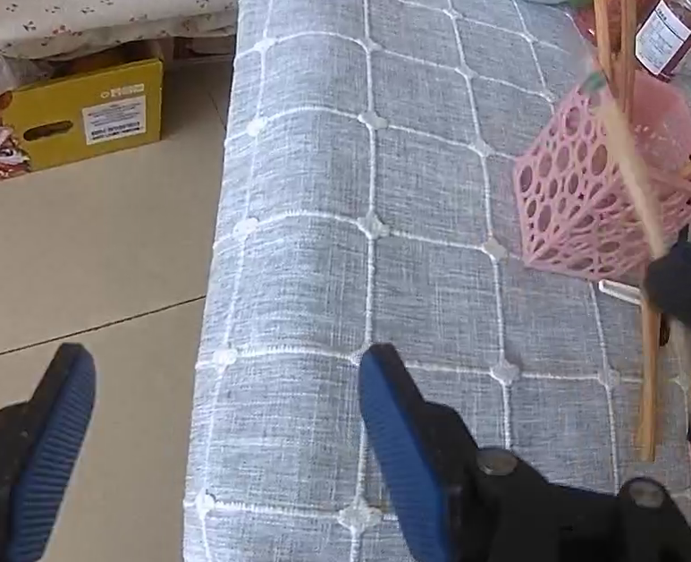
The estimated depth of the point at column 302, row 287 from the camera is 9.8 in.
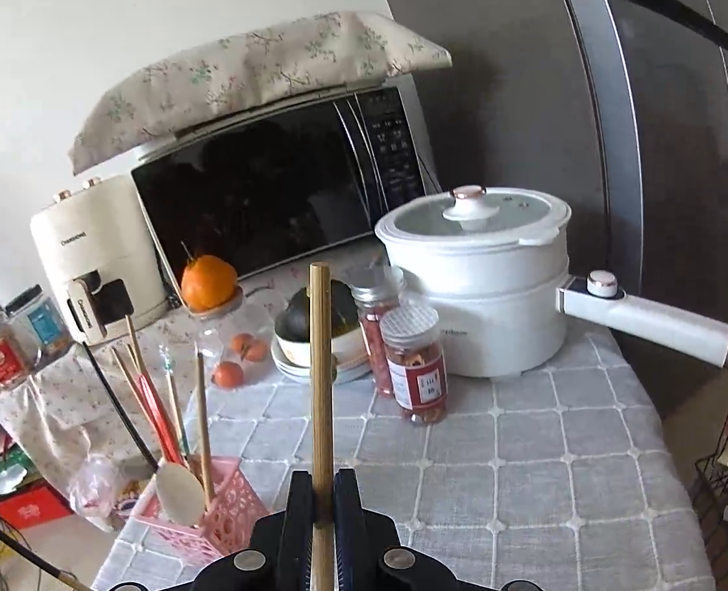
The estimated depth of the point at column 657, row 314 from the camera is 12.6 in.
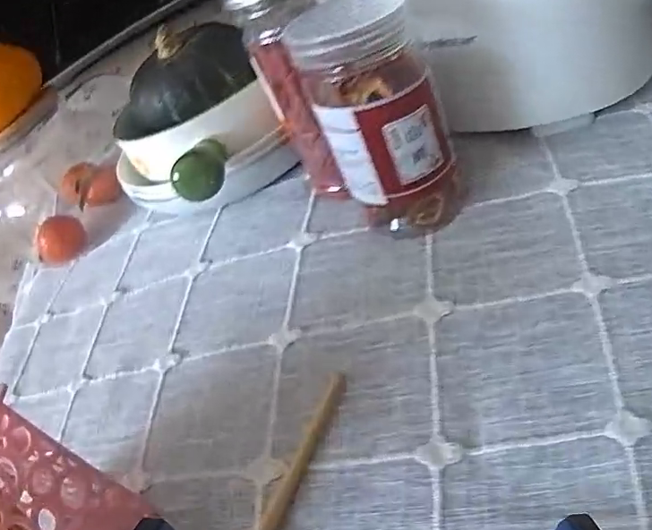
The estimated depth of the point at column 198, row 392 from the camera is 10.4 in.
